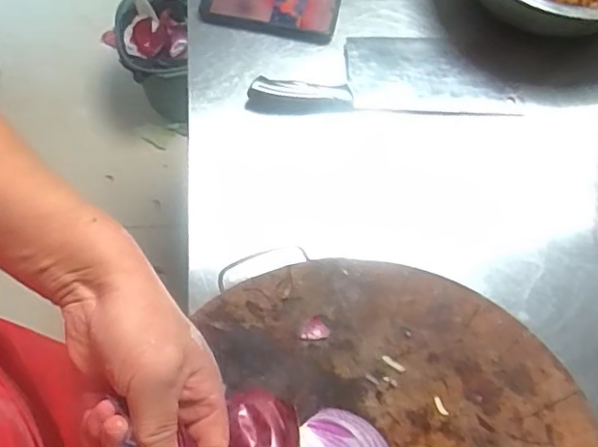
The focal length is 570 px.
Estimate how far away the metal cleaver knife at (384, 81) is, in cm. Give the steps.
Edge pixels: (247, 93), (518, 98)
Real span across the view ~ 32.1 cm
Apparent span = sqrt((518 - 247)**2 + (98 - 93)**2) = 271 px
Distance from the camera = focal length * real span / apparent span = 570 * 32.1 / 271 = 67.5 cm
